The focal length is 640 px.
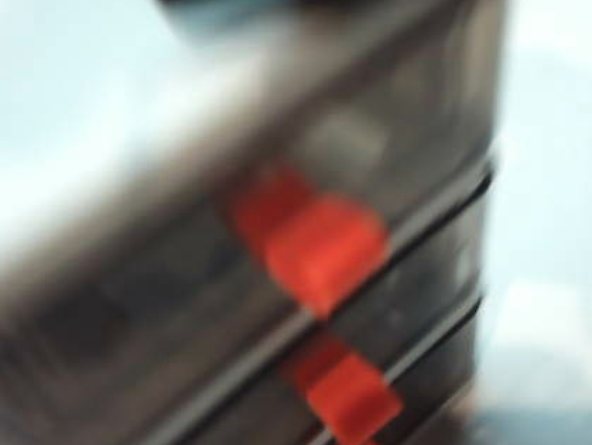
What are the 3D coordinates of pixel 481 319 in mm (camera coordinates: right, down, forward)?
(72, 38, 250)

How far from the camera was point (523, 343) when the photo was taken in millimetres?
240

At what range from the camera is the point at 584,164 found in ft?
0.96

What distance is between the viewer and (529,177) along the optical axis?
0.965 feet

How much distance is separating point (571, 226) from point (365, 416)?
15.9cm

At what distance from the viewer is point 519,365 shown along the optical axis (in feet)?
0.77

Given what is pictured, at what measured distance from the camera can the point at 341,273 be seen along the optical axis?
0.373 feet

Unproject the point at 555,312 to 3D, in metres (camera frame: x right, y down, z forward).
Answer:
(0.099, 0.035, 0.246)

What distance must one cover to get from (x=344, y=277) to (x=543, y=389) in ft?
0.48

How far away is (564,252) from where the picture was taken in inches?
10.38

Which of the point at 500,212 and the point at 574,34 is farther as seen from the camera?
the point at 574,34

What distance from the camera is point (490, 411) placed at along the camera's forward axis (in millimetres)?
225

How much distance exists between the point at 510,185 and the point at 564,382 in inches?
3.88

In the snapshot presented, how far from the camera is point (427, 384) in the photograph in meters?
0.21

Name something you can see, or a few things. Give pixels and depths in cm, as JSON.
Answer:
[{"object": "handles", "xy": [345, 397], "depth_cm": 15.4}]

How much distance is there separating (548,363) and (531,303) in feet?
0.09

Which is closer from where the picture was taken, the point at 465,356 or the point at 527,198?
the point at 465,356

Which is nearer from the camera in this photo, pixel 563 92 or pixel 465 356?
pixel 465 356
